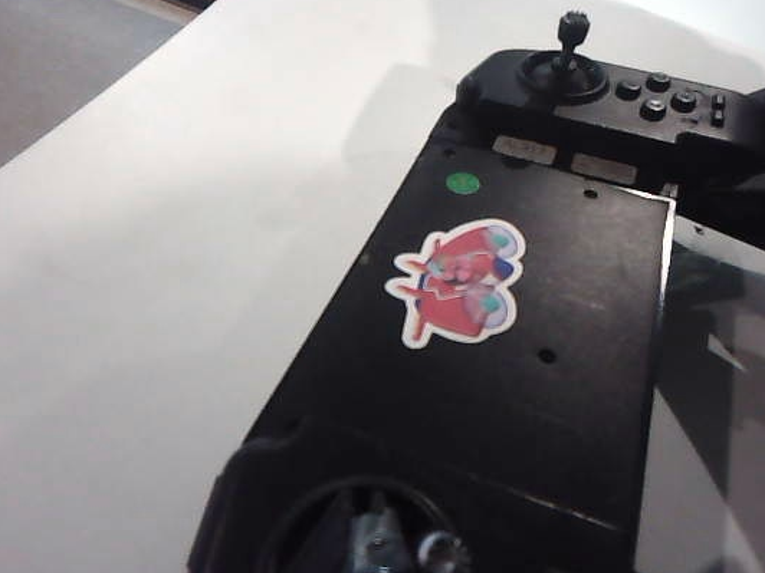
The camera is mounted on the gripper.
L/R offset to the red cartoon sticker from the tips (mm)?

Right by 20 mm

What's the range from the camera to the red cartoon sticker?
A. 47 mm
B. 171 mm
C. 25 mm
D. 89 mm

B

